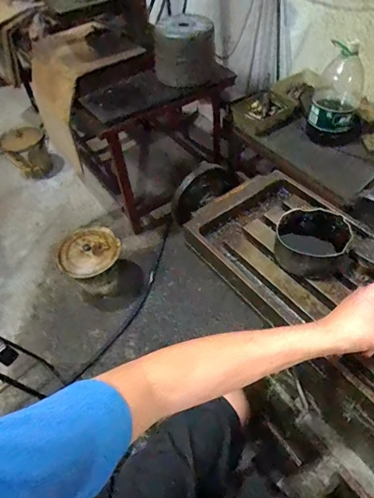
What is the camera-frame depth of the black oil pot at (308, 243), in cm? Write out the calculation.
Opposite edges: (274, 239), (352, 239)
Actual size parallel to the image plane ≈ 12.2 cm
Size in the image = 352 - 274 = 78 px
Focal length ≈ 350 px
Distance from the camera = focal length × actual size / size in the image = 350 × 12.2 / 78 = 54.7 cm
